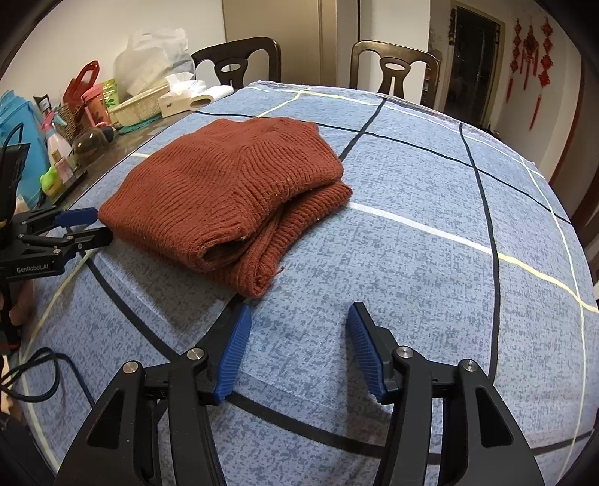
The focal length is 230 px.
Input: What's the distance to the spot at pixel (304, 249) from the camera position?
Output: Depth: 15.0cm.
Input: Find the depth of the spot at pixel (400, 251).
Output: Estimated at 14.6cm.
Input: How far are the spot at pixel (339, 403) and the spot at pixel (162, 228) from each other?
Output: Straight line: 13.1cm.
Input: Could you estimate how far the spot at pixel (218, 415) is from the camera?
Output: It's roughly 8.7cm from the lens.
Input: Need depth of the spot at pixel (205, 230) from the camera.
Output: It's 10.2cm away.
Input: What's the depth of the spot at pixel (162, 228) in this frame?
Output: Its depth is about 11.3cm.
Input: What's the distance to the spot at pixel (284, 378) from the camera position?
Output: Looks like 10.0cm.
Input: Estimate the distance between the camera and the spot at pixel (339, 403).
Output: Close to 9.1cm.
